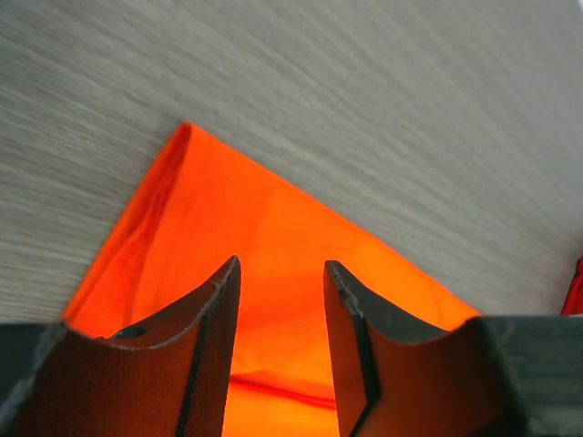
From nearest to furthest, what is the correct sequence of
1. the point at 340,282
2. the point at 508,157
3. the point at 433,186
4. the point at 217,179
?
the point at 340,282 < the point at 217,179 < the point at 433,186 < the point at 508,157

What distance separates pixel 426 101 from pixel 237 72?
0.168m

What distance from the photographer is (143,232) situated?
183mm

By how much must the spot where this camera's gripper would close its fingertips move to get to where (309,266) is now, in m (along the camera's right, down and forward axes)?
(0.015, 0.013, 0.095)

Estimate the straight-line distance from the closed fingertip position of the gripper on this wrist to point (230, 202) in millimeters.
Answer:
71

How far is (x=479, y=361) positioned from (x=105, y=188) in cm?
17.6

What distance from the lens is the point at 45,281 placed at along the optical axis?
0.163m

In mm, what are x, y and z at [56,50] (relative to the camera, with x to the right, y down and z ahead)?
(-102, -74, 153)

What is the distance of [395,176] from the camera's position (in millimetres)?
282

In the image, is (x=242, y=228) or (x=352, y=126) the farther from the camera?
(x=352, y=126)

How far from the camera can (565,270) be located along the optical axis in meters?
0.505

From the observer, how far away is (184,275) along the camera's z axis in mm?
198

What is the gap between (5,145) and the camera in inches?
5.83

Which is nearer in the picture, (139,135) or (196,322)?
(196,322)

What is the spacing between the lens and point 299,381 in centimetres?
24.2

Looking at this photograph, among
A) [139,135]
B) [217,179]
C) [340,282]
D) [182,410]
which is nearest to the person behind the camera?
[182,410]

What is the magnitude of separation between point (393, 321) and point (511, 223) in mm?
390

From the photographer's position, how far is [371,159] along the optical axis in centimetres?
26.5

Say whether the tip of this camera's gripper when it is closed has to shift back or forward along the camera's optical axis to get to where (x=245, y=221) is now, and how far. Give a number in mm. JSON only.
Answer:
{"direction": "forward", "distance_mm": 63}

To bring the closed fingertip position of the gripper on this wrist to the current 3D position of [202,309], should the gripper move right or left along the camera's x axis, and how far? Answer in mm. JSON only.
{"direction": "left", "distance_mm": 19}

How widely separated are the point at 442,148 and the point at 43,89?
0.936 ft

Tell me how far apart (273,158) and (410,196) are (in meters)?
0.133

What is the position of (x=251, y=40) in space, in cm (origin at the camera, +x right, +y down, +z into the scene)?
(-2.3, -10.2, 20.1)

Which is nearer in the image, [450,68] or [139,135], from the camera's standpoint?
[139,135]

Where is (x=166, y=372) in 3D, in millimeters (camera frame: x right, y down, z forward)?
(-19, 23, 53)

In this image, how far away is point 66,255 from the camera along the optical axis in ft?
0.544

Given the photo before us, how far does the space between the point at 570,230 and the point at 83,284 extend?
0.588m
